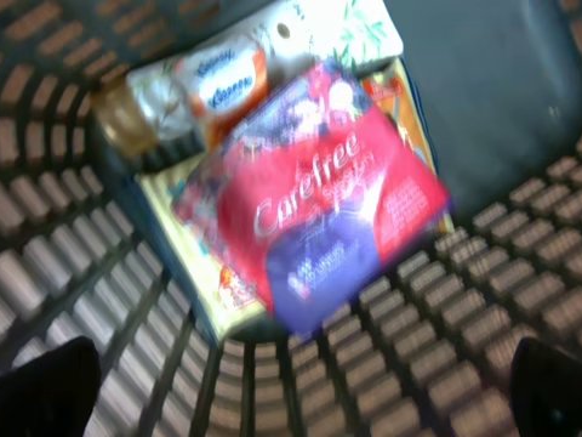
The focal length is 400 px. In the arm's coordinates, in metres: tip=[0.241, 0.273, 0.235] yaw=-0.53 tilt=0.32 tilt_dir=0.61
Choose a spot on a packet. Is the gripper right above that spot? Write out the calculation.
Packet: at (304, 202)
Where the gripper would land: (264, 242)
Error right in the picture ≈ 0.023 m
Error up in the picture ≈ 0.023 m
Picture right, in the arm's axes = (cos(yaw), sin(yaw)) = (cos(-0.53), sin(-0.53)) = (0.863, -0.506)
Picture up, in the arm's axes = (-sin(yaw), cos(yaw)) = (0.506, 0.863)
Move = error right × picture right + error up × picture up = 0.023 × (0.863, -0.506) + 0.023 × (0.506, 0.863) = (0.031, 0.008) m
Goal = tip + move = (0.241, 0.273) + (0.031, 0.008) = (0.272, 0.281) m
Length of the move = √(0.031² + 0.008²) = 0.032 m
Lined up (within 0.02 m)? 0.032 ≥ 0.02, so no
